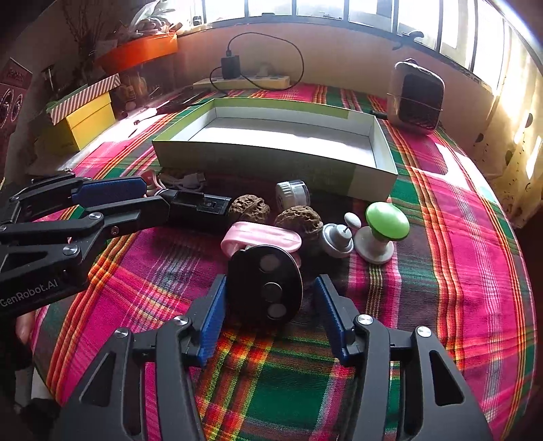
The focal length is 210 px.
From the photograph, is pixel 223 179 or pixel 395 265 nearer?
pixel 395 265

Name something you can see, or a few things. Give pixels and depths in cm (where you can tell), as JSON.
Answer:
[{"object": "plaid cloth", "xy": [457, 237]}, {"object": "small heater", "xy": [415, 96], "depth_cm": 24.4}, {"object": "power strip", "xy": [244, 82], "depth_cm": 42.9}]

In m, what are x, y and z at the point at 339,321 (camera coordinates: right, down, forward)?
(0.028, 0.038, 0.076)

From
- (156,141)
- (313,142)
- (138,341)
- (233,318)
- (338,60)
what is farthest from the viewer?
(338,60)

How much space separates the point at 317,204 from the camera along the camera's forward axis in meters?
0.172

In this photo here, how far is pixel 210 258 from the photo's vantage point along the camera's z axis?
0.140 meters

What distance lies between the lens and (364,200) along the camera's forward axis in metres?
0.175

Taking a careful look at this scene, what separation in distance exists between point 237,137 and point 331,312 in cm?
23.4

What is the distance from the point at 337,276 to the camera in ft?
0.429

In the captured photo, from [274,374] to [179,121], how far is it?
0.891 ft

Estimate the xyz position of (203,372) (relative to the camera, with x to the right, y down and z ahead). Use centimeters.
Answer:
(-3.7, 8.1, 9.2)

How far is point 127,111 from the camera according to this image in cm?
44.0

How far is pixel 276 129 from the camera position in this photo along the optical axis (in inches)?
10.32

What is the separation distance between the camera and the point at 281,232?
0.409 ft

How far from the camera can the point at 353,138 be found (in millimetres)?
249

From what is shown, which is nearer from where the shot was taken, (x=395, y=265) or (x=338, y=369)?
(x=338, y=369)

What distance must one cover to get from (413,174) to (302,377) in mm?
243

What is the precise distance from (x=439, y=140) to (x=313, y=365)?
47.4cm
